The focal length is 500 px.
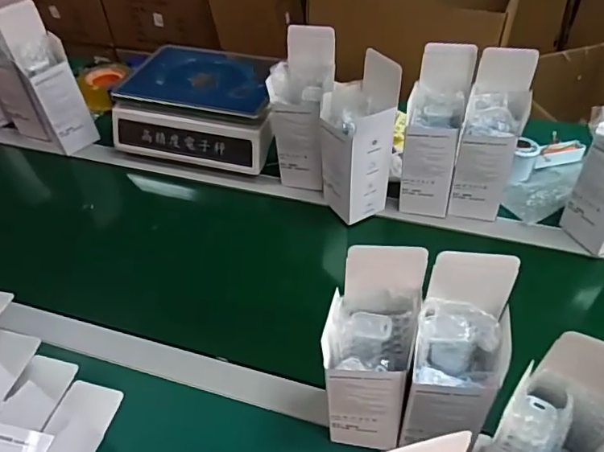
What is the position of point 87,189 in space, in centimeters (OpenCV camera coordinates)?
(-43.3, -7.4, 101.7)

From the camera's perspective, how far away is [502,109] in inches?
25.93

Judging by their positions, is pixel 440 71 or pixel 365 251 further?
pixel 440 71

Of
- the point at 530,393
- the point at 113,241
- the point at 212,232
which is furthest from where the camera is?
the point at 212,232

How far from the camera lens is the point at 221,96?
0.864 meters

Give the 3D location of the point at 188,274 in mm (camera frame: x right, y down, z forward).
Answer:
(-277, 119, 1226)

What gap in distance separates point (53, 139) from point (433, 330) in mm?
788

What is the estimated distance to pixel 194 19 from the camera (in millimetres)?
1625

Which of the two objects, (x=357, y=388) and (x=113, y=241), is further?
(x=113, y=241)

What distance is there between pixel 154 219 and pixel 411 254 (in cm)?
85.5

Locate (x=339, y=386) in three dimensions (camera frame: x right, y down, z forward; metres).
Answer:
(0.035, 0.148, 0.464)

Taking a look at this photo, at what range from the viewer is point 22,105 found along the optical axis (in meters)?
0.923

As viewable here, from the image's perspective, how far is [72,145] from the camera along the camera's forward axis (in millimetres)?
921

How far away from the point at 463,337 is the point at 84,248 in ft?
2.882

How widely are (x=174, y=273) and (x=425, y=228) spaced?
646 mm

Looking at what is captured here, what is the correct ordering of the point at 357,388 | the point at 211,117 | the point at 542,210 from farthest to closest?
the point at 211,117, the point at 542,210, the point at 357,388

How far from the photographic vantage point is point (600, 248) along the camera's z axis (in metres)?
0.704

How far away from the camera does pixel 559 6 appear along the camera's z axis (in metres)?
1.786

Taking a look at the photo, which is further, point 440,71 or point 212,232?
point 212,232

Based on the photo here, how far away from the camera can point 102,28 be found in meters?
1.673

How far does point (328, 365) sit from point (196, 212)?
2.680 feet

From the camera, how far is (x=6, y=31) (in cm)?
79.5

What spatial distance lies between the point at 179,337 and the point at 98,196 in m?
0.390
